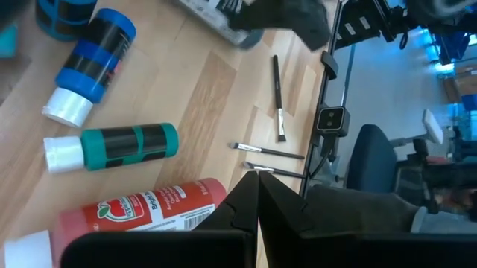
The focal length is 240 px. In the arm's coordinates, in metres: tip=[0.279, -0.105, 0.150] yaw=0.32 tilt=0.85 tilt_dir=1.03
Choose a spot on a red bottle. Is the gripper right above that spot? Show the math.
Red bottle: pixel (127, 214)
Spot straight below the gripper: (141, 177)
Offset right in the image ≈ -0.023 m
Offset up in the image ≈ -0.027 m
Image right, in the arm's axes = (cos(yaw), sin(yaw)) = (cos(0.32), sin(0.32)) = (0.949, 0.315)
Image up, in the arm's axes = (-sin(yaw), cos(yaw)) = (-0.315, 0.949)
Move = offset right × image right + offset up × image up = -0.023 × (0.949, 0.315) + (-0.027) × (-0.315, 0.949) = (-0.013, -0.033) m
New position = tip + move = (0.279, -0.105) + (-0.013, -0.033) = (0.266, -0.138) m
Length of the move = √((-0.013)² + (-0.033)²) = 0.035 m
Lined up (within 0.02 m)? 0.035 ≥ 0.02, so no
